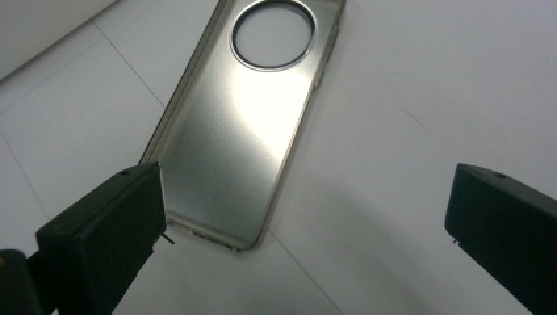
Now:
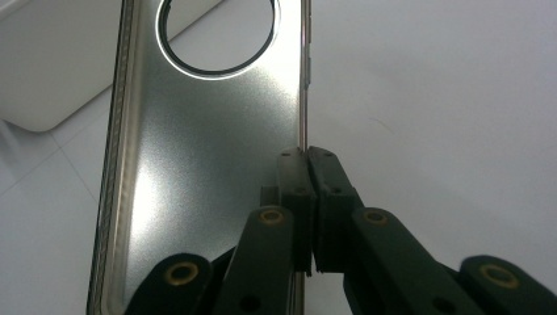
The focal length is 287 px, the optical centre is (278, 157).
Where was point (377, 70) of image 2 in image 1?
[412, 40]
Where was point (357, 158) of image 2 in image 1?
[377, 161]
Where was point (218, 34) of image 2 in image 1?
out of view
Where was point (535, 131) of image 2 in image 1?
out of view
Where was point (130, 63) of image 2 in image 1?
moved
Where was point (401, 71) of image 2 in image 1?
[444, 44]
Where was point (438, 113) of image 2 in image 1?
[490, 106]
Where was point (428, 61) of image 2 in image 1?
[483, 32]
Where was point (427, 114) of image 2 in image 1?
[476, 107]
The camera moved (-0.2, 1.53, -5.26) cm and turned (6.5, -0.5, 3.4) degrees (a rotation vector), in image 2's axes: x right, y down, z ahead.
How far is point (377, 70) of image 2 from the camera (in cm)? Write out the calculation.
Same point in image 1: (412, 40)
Lens distortion: small
Corrected for the turn = (412, 40) rotated by (-6.5, 0.5, -3.4) degrees = (404, 69)
Parallax in x = 404 − 377 = 27 px
Pixels from centre = 404 − 278 = 126 px
Depth = (focal length × move right − pixels from centre × move ahead) / parallax = (287 × (-0.2) − 126 × (-5.26)) / 27 = (-57.4 − (-662.76)) / 27 = 605.36 / 27 = 22.4 cm
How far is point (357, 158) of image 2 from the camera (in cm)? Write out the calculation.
Same point in image 1: (377, 161)
Lens distortion: small
Corrected for the turn = (377, 161) rotated by (-6.5, 0.5, -3.4) degrees = (382, 188)
Parallax in y = 188 − 158 = 30 px
Pixels from centre = 188 − 157 = 31 px
Depth = (focal length × move down − pixels from centre × move ahead) / parallax = (287 × 1.53 − 31 × (-5.26)) / 30 = (439.11 − (-163.06)) / 30 = 602.17 / 30 = 20.1 cm
